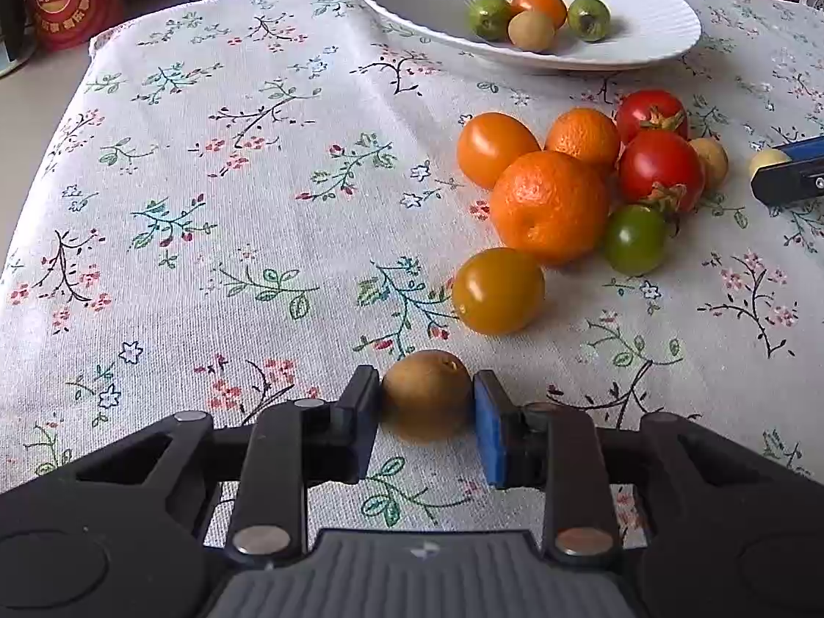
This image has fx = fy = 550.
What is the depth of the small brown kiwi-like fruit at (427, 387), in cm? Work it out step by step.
Physical span ≈ 2.5 cm
Opposite edges: (427, 350), (427, 443)
Span in the image = 443 − 350 = 93 px
Depth = focal length × physical span ÷ span in the image = 550 × 2.5 ÷ 93 = 14.8 cm
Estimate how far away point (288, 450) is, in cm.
8.4
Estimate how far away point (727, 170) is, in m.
0.23
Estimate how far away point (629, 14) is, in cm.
31.4
